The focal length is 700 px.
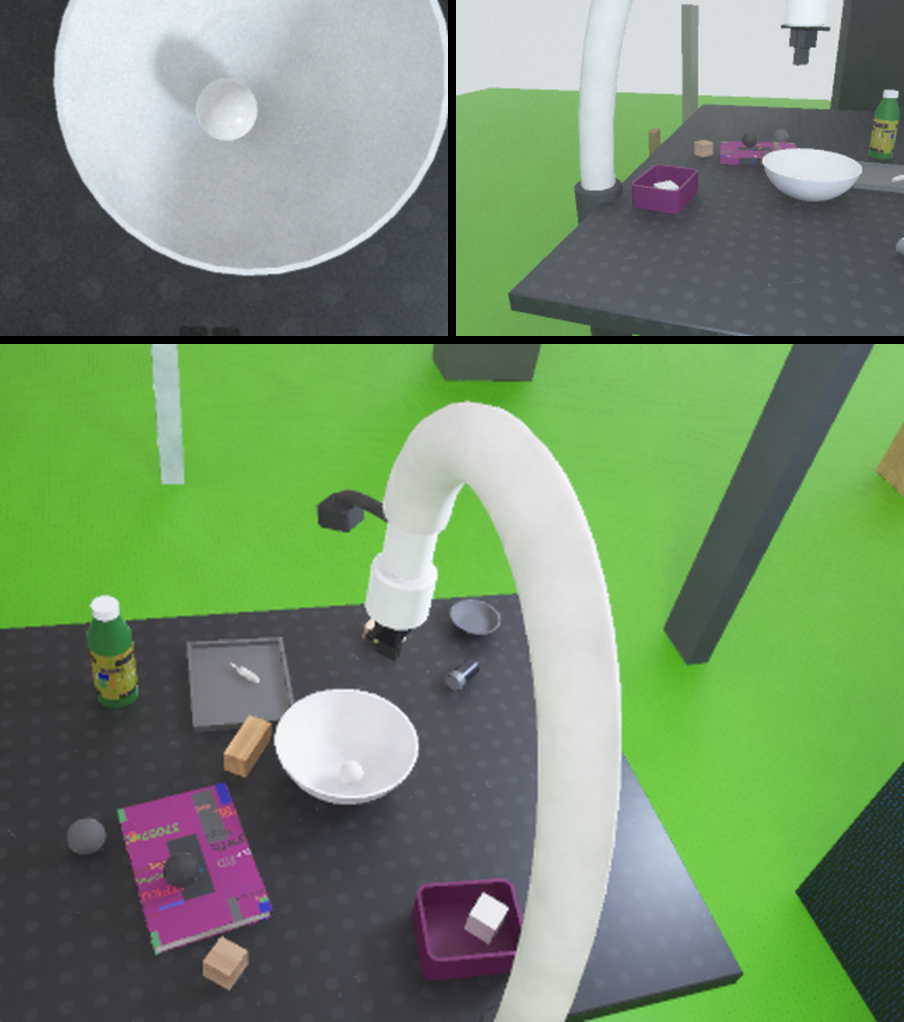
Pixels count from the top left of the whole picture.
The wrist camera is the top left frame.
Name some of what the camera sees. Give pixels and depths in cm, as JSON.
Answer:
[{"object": "bowl", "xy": [272, 28], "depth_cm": 35.7}, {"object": "ball", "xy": [226, 110], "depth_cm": 33.6}]

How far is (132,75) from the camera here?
0.352 m

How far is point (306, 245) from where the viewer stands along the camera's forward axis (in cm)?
33.6

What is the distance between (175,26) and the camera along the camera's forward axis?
0.356 metres

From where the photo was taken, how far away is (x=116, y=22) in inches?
13.16
